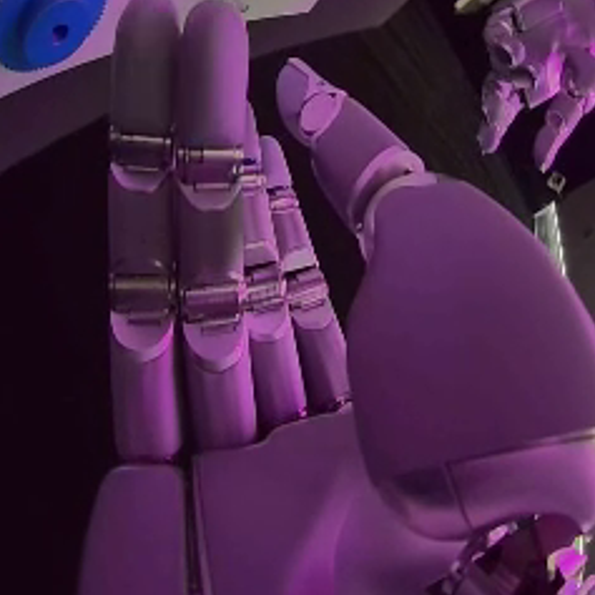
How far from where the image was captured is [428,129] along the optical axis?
1507 millimetres

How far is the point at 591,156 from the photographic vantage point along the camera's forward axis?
1.997 meters

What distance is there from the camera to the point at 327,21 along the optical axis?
435mm

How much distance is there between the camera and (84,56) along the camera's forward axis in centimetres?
17.0

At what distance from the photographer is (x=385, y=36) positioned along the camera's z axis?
1443mm

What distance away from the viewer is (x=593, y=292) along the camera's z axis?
157.6 centimetres

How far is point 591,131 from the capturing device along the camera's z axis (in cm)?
190.6

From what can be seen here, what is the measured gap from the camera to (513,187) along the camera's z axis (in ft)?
7.276

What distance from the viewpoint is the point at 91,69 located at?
197 millimetres

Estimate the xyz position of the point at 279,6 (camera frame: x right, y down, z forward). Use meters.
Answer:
(-0.028, -0.236, 0.295)
